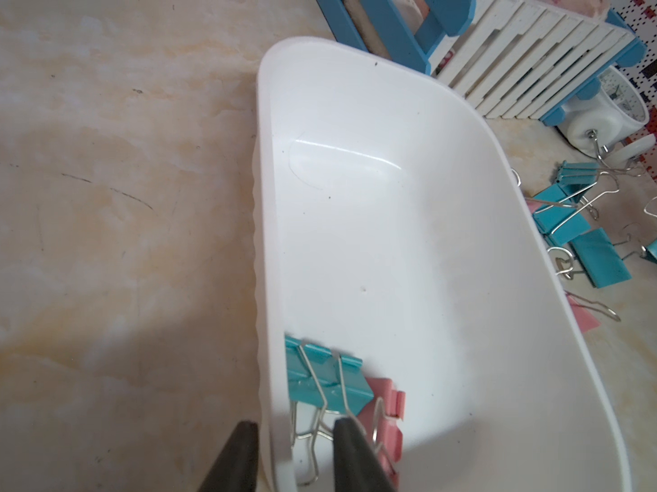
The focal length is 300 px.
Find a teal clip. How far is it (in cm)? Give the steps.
Position in the image: (322, 358)
Endpoints: (317, 407), (333, 353)
Size in pixels = √((333 - 317)² + (407 - 353)²) = 56 px
Real size ≈ 2.8 cm
Depth = focal length · real size / size in pixels = 300 · 2.8 / 56 = 15.0 cm
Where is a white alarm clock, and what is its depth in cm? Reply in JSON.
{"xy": [613, 115], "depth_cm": 35.1}
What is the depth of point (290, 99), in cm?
19.3
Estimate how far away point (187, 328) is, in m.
0.152
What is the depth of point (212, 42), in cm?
24.0
